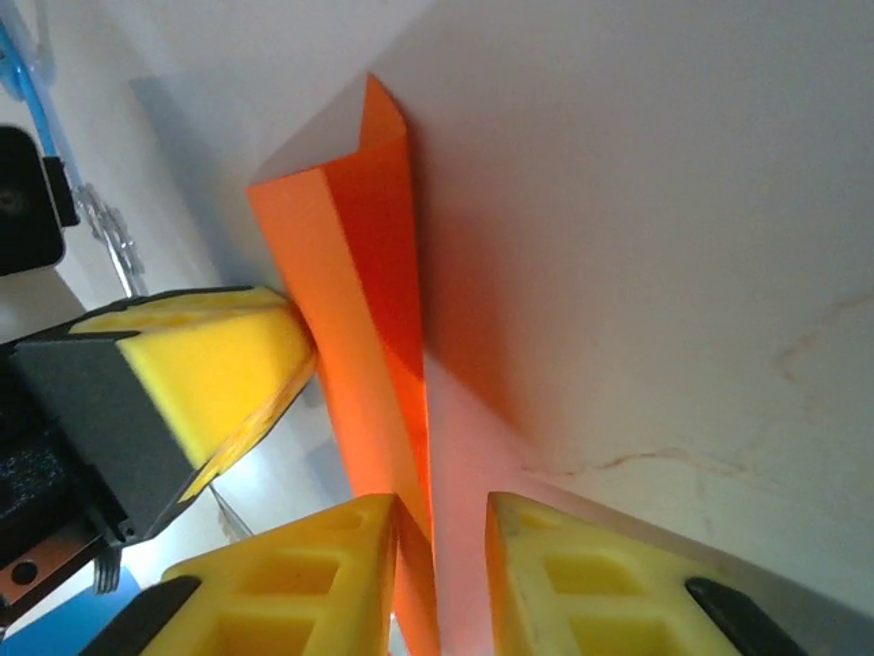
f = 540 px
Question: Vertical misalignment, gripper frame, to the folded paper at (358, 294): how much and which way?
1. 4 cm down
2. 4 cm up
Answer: 2

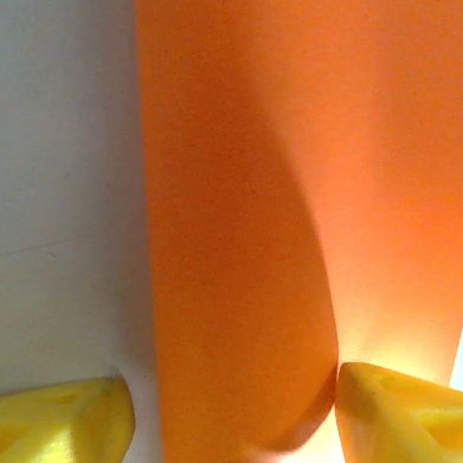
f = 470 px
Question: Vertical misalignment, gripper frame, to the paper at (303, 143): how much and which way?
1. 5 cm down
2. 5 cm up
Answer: 2

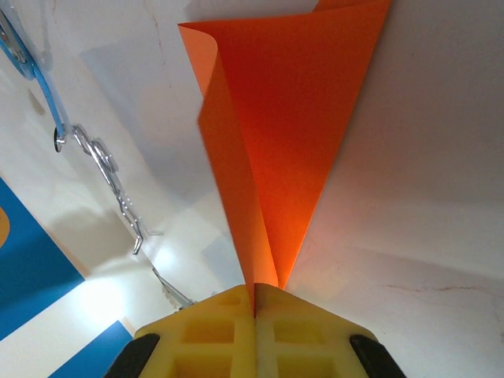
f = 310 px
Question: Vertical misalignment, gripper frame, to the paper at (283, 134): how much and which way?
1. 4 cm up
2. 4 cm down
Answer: 1

